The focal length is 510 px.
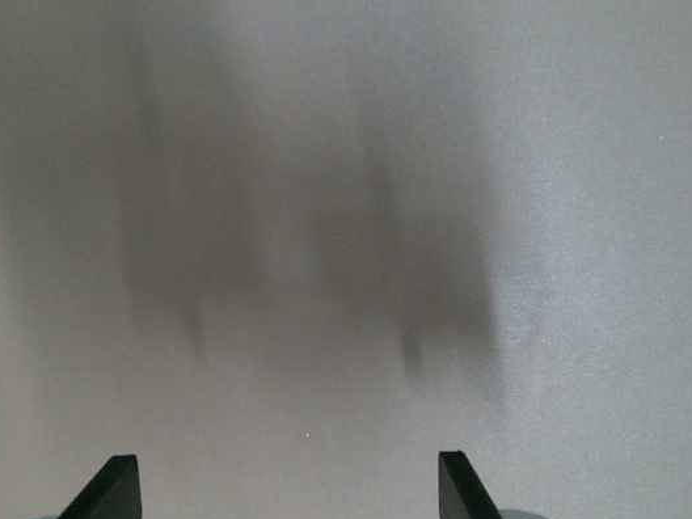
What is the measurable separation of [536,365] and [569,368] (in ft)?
0.04

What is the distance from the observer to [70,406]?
243mm

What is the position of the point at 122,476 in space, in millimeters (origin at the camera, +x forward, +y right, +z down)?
(131, -60, 58)

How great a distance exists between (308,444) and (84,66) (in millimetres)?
198

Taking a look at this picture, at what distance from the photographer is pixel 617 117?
189mm

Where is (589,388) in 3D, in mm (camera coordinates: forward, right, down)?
(198, 94, 50)

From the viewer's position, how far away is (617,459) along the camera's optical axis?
199 millimetres

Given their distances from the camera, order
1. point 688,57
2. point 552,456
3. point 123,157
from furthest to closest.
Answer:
point 123,157 > point 552,456 > point 688,57

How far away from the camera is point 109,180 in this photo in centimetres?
22.9

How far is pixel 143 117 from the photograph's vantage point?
0.22 metres

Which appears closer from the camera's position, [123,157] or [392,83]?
[392,83]

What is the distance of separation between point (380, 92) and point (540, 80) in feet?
0.20

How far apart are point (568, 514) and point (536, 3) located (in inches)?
7.81

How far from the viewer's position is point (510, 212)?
19.8 cm

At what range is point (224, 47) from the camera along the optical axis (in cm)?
21.4

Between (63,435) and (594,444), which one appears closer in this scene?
(594,444)

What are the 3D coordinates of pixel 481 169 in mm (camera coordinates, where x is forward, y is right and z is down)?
(199, 52, -35)

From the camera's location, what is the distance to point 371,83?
0.669 feet

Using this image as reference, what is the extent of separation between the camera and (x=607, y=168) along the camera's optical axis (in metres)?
0.19

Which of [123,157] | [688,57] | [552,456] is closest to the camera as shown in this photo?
[688,57]

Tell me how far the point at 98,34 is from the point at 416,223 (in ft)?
0.54

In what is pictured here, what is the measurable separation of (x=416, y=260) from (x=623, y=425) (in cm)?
10.2
